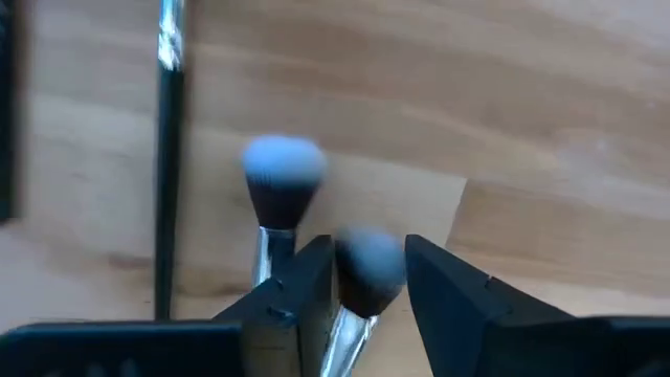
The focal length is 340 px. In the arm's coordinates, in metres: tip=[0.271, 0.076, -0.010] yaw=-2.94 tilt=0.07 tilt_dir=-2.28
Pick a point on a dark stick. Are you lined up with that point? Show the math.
Dark stick: at (166, 157)
Where the gripper would land: (375, 247)
Gap right in the image ≈ -0.060 m
Gap up in the image ≈ 0.030 m
Image right, in the arm's axes = (cos(yaw), sin(yaw)) = (cos(-2.94), sin(-2.94)) = (-0.980, -0.200)
Image up, in the arm's axes = (-sin(yaw), cos(yaw)) = (0.200, -0.980)
Move = gap right · image right + gap up · image up = -0.060 · (-0.980, -0.200) + 0.030 · (0.200, -0.980) = (0.065, -0.017) m
New position = tip + move = (0.271, 0.076) + (0.065, -0.017) = (0.336, 0.059) m
Length of the move = √(0.065² + (-0.017)²) = 0.067 m
Lined up (within 0.02 m)? 0.067 ≥ 0.02, so no
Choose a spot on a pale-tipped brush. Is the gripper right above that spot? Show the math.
Pale-tipped brush: at (365, 274)
Where the gripper would land: (375, 247)
Gap right in the image ≈ -0.003 m
Gap up in the image ≈ -0.006 m
Image right, in the arm's axes = (cos(yaw), sin(yaw)) = (cos(-2.94), sin(-2.94)) = (-0.980, -0.200)
Image up, in the arm's axes = (-sin(yaw), cos(yaw)) = (0.200, -0.980)
Move = gap right · image right + gap up · image up = -0.003 · (-0.980, -0.200) + (-0.006) · (0.200, -0.980) = (0.002, 0.006) m
New position = tip + move = (0.271, 0.076) + (0.002, 0.006) = (0.273, 0.082) m
Length of the move = √(0.002² + 0.006²) = 0.006 m
Lined up (within 0.02 m)? 0.006 < 0.02, so yes
